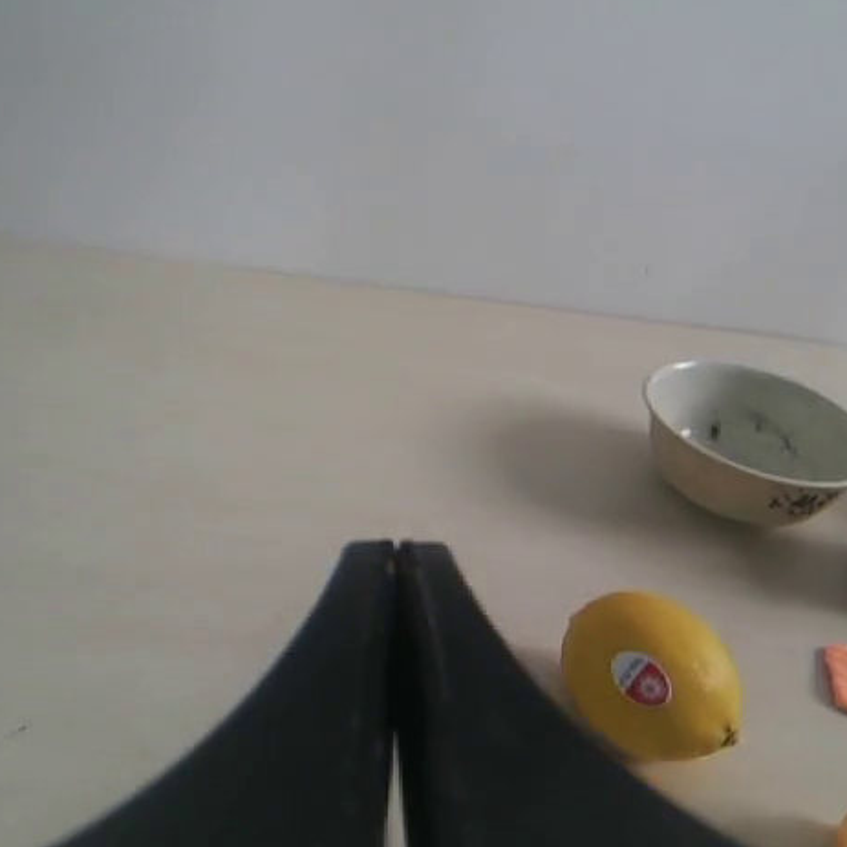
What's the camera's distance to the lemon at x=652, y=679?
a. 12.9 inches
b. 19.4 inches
a.
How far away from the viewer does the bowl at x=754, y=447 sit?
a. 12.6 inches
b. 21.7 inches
b.
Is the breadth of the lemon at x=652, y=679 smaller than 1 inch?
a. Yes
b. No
b.
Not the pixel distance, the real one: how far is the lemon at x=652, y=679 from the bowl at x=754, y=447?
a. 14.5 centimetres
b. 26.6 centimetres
b.
